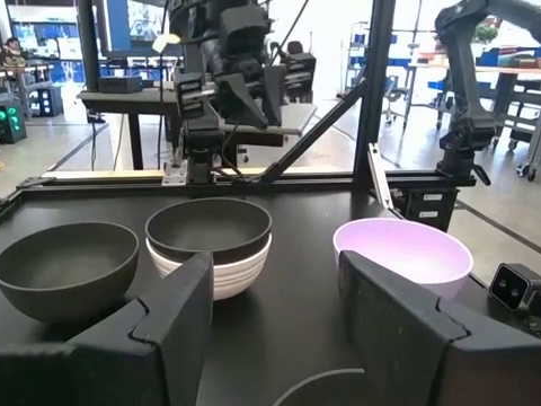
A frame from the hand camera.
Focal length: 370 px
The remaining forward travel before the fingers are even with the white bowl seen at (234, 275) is 25.3cm.
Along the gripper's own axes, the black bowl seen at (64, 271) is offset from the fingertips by 23.7cm to the left, 17.7cm down and 30.4cm forward.
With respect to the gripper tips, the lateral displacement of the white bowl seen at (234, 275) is 2.1cm to the left.
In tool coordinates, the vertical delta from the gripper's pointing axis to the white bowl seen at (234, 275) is 15.2cm down.
